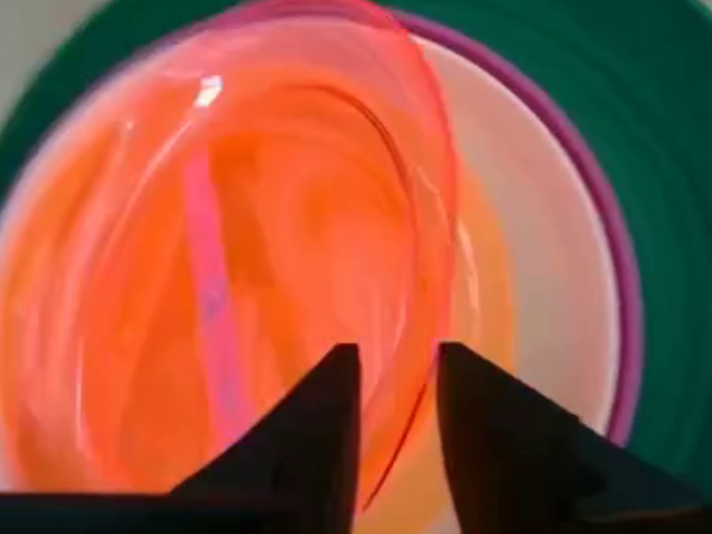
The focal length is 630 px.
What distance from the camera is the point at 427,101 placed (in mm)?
175

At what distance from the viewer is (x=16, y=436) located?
167mm

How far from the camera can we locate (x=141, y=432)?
0.168 meters

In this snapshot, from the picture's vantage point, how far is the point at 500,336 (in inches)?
6.20

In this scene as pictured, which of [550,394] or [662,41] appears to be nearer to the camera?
[550,394]

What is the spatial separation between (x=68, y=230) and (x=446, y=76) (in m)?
0.119

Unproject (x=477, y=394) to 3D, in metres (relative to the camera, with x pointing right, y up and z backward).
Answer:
(0.016, -0.017, -0.083)

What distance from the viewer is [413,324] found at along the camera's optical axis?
0.164m

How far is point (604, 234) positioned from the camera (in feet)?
0.524

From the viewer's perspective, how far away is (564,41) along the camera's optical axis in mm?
189

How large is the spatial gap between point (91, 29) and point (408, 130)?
11.3cm

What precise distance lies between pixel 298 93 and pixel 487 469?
0.135 m

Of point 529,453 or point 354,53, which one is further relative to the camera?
point 354,53

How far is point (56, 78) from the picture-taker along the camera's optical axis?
0.661 ft

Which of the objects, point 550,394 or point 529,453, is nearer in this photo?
point 529,453

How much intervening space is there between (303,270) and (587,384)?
79mm

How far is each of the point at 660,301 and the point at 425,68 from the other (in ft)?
0.295

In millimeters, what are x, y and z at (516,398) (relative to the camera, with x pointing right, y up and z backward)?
(21, -17, -82)

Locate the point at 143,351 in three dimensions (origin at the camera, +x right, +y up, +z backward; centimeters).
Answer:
(-6.0, -2.4, -17.5)

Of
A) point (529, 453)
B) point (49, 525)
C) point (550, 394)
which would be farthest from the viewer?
point (550, 394)

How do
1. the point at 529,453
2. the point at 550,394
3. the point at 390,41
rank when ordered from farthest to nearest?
the point at 390,41 → the point at 550,394 → the point at 529,453

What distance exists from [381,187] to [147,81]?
0.078 meters

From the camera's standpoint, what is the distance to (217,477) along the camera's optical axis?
6.0cm
